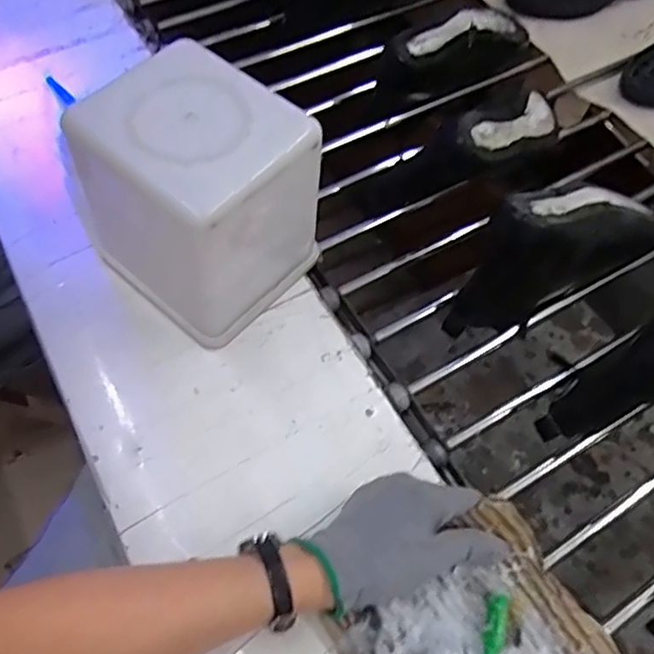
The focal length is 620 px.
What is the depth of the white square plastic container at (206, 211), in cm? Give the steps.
Edges: (105, 85), (299, 278)
Actual size ≈ 21.7 cm
Size in the image = √((299 − 105)² + (278 − 85)²) = 274 px
Distance = focal length × actual size ÷ size in the image = 620 × 21.7 ÷ 274 = 49.1 cm
